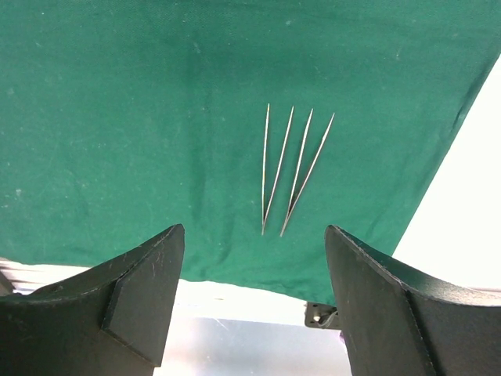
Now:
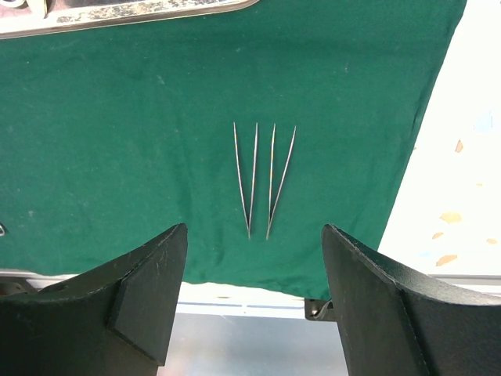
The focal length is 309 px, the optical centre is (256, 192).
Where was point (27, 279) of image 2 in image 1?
[2, 269]
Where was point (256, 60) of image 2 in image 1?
[305, 36]
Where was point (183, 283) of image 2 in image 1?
[181, 281]
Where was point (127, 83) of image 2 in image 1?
[158, 48]
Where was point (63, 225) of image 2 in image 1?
[54, 208]
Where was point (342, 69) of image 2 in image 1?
[394, 54]
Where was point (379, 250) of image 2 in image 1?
[391, 253]
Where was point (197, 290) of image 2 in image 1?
[194, 289]
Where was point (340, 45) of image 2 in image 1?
[398, 27]
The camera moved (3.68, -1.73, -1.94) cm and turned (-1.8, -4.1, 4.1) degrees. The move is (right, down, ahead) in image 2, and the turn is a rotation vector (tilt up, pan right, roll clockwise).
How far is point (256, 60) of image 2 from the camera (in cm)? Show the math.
Match in image 1: (305, 36)
Lens distortion: small
Without the rotation = (305, 36) rotated by (1.8, 4.1, -4.1) degrees = (317, 17)
Parallax in x = 317 - 256 = 61 px
Pixels from centre = 317 - 256 = 61 px
Depth = (focal length · move right - pixels from centre · move ahead) / parallax = (309 · 3.68 - 61 · (-1.94)) / 61 = (1137.12 - (-118.34)) / 61 = 1255.46 / 61 = 20.6 cm
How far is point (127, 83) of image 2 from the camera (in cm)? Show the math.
Match in image 1: (158, 48)
Lens distortion: small
Without the rotation = (158, 48) rotated by (1.8, 4.1, -4.1) degrees = (170, 46)
Parallax in x = 170 - 127 = 43 px
Pixels from centre = 170 - 256 = -86 px
Depth = (focal length · move right - pixels from centre · move ahead) / parallax = (309 · 3.68 - (-86) · (-1.94)) / 43 = (1137.12 - 166.84) / 43 = 970.28 / 43 = 22.6 cm
